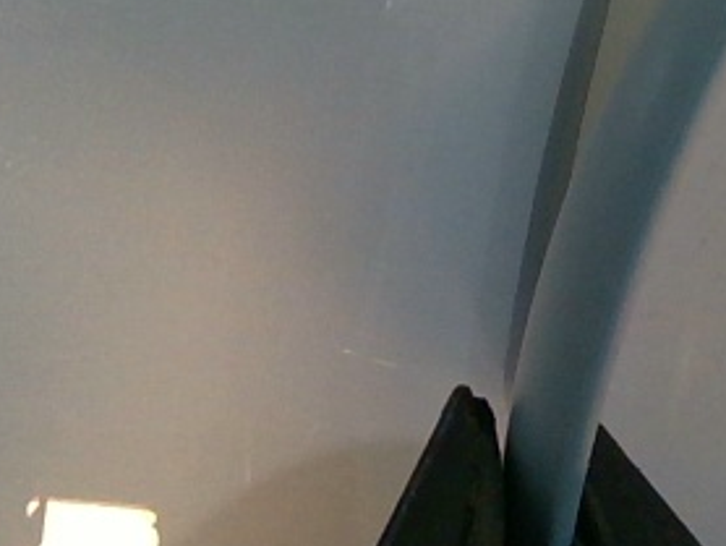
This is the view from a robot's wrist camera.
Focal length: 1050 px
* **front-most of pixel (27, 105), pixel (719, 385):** pixel (719, 385)
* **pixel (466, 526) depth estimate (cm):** 7.9
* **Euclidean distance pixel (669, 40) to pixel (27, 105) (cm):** 30.8
